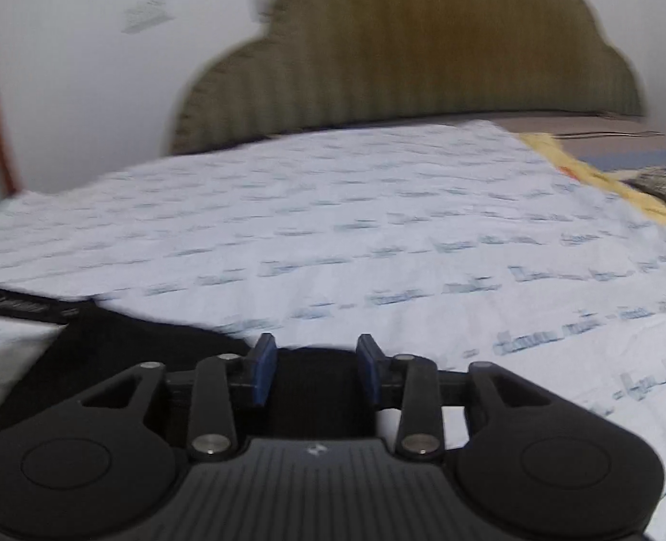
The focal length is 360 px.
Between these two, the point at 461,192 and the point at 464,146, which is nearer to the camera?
the point at 461,192

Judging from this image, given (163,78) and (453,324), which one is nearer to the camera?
(453,324)

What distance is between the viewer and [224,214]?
51.1 cm

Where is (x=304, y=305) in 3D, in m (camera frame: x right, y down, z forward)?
(-0.025, 0.031, 0.314)

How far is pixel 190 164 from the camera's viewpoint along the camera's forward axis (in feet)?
2.53

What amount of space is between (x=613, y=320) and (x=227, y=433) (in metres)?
0.28

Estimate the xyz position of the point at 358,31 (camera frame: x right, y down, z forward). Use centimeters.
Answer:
(8.6, -77.1, 97.7)

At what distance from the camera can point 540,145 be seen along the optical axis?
2.209 ft

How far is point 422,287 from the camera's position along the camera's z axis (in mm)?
295

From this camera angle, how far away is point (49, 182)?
113.9 centimetres

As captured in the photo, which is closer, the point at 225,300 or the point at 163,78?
the point at 225,300

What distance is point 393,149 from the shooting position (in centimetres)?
67.4

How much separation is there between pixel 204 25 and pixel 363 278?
1116 mm

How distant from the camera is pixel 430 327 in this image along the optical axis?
0.818ft

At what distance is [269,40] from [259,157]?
54.8cm

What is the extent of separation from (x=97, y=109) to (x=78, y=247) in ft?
2.88

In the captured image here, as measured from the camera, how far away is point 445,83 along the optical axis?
109.5 centimetres

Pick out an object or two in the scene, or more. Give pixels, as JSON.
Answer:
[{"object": "pants", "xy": [146, 343]}]
